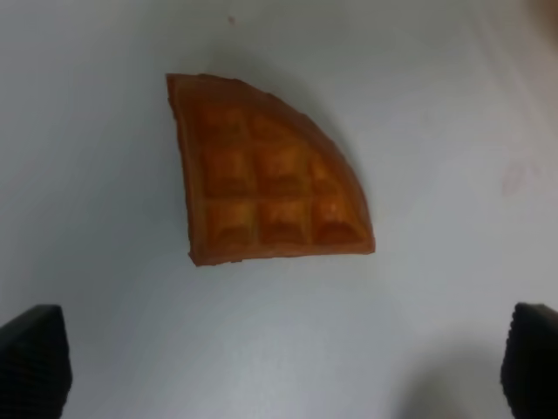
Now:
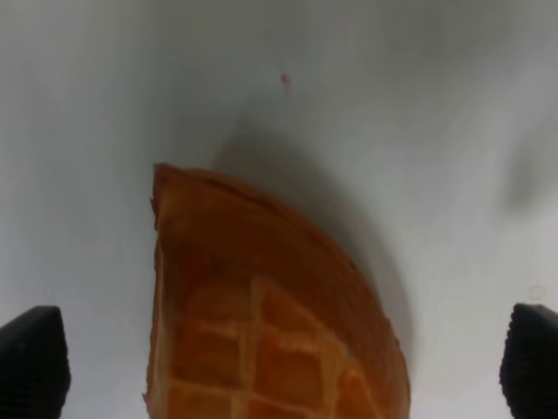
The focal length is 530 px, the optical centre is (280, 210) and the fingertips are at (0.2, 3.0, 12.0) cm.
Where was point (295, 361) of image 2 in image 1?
[278, 163]
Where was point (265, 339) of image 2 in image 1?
[256, 150]
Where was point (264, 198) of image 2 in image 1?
[235, 79]
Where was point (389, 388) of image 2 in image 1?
[340, 169]
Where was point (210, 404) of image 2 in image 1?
[234, 214]
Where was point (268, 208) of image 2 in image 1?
[239, 84]
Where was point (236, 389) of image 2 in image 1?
[247, 197]
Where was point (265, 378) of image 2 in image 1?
[263, 182]
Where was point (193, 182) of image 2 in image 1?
[191, 75]
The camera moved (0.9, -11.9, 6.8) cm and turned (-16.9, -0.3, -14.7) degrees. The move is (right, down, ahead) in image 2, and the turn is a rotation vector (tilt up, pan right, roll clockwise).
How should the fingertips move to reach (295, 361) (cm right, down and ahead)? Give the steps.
Same point in image 1: (278, 163)
Lens distortion: small
Without the rotation = (278, 163) rotated by (16.9, 0.3, 14.7) degrees = (315, 0)
Parallax in y = 0 − 361 = -361 px
Pixels from centre = 0 − 210 = -210 px
Depth = (focal length × move down − pixels from centre × move ahead) / parallax = (530 × (-11.9) − (-210) × 6.8) / (-361) = (-6307 − (-1428)) / (-361) = -4879 / (-361) = 13.5 cm
Right of the camera = (x − centre x) × depth / focal length = (295 − 280) × 13.5 / 530 = 0.4 cm
Down from the camera = (y − centre y) × depth / focal length = (361 − 210) × 13.5 / 530 = 3.8 cm
Offset = (right, down, depth) − fingertips = (0.4, 3.8, 13.5) − (0.2, 3.0, 12.0) = (0.2, 0.8, 1.5) cm
If I closed now, would that point be between the fingertips? maybe
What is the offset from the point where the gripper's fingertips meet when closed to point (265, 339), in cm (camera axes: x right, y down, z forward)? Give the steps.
Same point in image 1: (256, 150)
Lens distortion: small
Without the rotation = (256, 150) rotated by (16.9, 0.3, 14.7) degrees = (295, -21)
Parallax in y = -21 − 339 = -360 px
Pixels from centre = -21 − 210 = -231 px
Depth = (focal length × move down − pixels from centre × move ahead) / parallax = (530 × (-11.9) − (-231) × 6.8) / (-360) = (-6307 − (-1570.8)) / (-360) = -4736.2 / (-360) = 13.2 cm
Right of the camera = (x − centre x) × depth / focal length = (265 − 280) × 13.2 / 530 = -0.4 cm
Down from the camera = (y − centre y) × depth / focal length = (339 − 210) × 13.2 / 530 = 3.2 cm
Offset = (right, down, depth) − fingertips = (-0.4, 3.2, 13.2) − (0.2, 3.0, 12.0) = (-0.6, 0.2, 1.2) cm
If I closed now, would that point be between the fingertips? maybe
